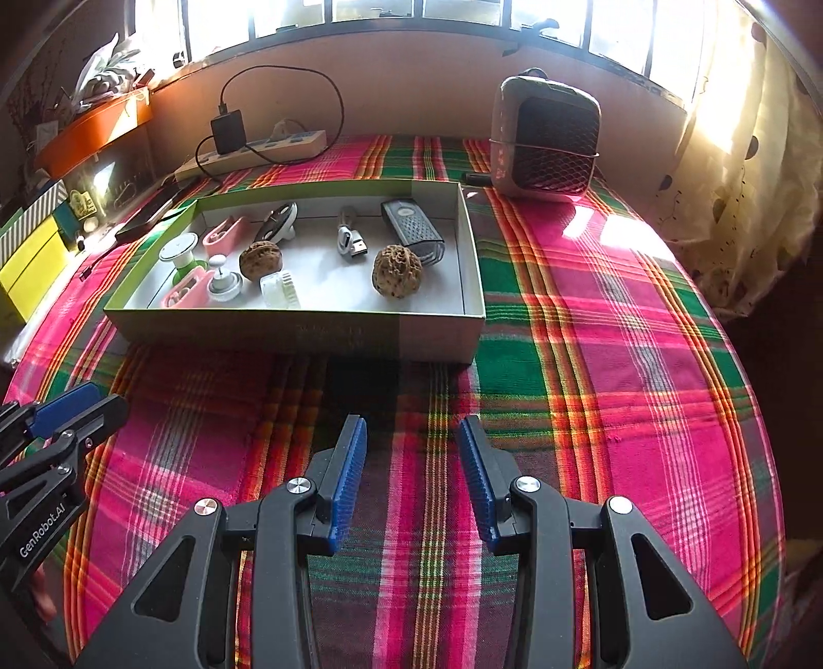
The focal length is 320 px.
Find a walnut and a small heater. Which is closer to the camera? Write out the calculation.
Walnut: at (398, 270), depth: about 17.1 cm
Small heater: at (547, 124), depth: about 21.9 cm
Compare the depths: 17.1 < 21.9
Closer: walnut
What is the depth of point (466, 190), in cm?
29.9
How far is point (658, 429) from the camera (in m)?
0.135
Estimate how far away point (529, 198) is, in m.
0.288
